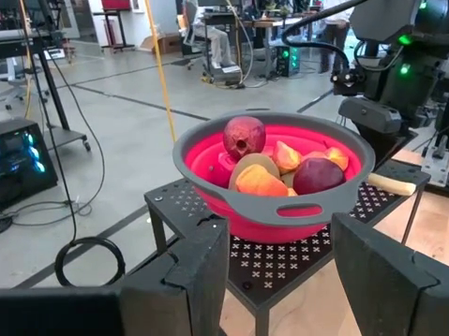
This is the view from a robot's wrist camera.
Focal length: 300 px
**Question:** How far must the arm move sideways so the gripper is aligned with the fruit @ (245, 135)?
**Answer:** 0.017m to the left

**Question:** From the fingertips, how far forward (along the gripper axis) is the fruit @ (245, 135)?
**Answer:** 0.201m

